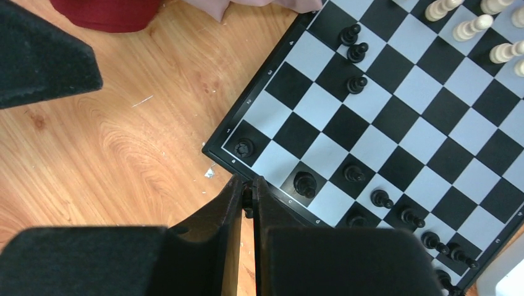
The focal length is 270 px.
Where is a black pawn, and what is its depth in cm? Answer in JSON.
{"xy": [357, 49], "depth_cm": 21.7}
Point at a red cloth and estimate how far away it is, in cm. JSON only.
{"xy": [108, 15], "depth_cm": 22.8}
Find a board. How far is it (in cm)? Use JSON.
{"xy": [428, 131], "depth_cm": 23.7}
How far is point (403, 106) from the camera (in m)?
0.236
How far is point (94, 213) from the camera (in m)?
0.263
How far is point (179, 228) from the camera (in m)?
0.075
